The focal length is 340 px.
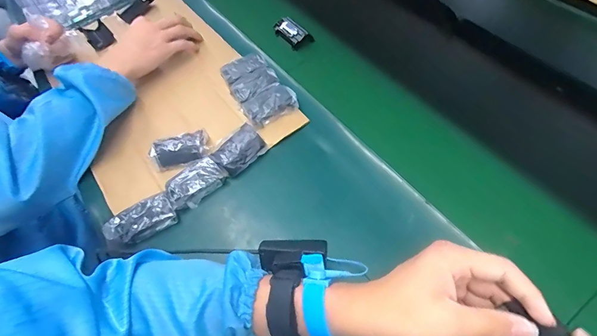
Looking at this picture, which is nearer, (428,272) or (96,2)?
(428,272)

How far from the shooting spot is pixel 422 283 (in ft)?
0.898

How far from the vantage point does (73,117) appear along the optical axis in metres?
0.476

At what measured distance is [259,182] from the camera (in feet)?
1.532

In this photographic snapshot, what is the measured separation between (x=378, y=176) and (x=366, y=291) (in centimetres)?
18.5

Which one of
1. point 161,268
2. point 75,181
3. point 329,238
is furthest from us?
point 75,181

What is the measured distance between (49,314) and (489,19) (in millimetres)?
832

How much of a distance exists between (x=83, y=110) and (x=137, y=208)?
0.172m

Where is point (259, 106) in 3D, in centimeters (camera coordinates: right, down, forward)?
(-5.7, -9.0, 50.1)

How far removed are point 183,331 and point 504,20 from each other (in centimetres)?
78.3

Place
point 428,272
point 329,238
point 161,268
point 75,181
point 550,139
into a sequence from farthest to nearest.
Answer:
1. point 550,139
2. point 75,181
3. point 329,238
4. point 161,268
5. point 428,272

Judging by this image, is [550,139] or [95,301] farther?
[550,139]

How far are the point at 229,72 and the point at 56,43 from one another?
31.8cm

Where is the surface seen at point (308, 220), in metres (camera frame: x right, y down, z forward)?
(0.013, 0.066, 0.432)

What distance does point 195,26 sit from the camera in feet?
2.100

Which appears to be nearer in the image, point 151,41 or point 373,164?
point 373,164

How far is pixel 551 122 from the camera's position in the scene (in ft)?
2.251

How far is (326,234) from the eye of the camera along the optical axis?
0.422m

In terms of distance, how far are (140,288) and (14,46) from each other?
0.567 meters

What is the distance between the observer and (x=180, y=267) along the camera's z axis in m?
0.345

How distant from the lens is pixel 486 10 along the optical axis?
2.278ft

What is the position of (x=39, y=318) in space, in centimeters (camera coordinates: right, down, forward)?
(-19.3, 11.2, 25.4)

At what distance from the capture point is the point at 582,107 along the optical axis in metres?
0.655
